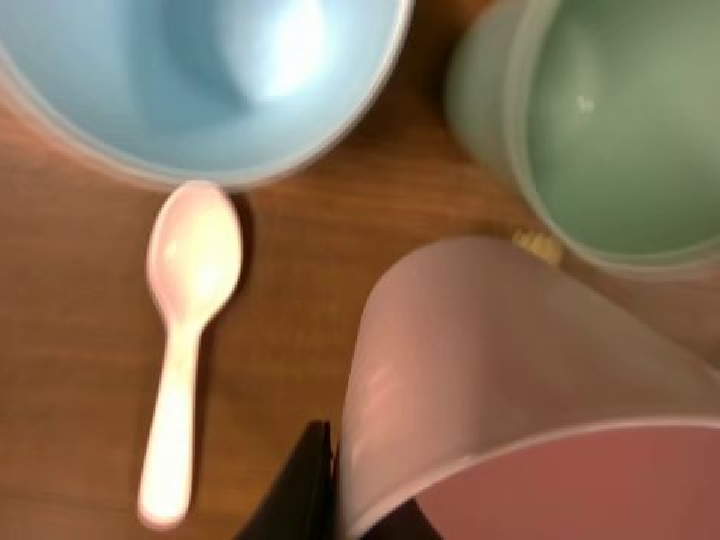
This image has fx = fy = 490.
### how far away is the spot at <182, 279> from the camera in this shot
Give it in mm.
174 millimetres

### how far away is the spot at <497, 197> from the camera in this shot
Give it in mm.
186 millimetres

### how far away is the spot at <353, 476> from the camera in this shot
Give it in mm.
68 millimetres

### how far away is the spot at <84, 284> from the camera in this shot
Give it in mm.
179 millimetres

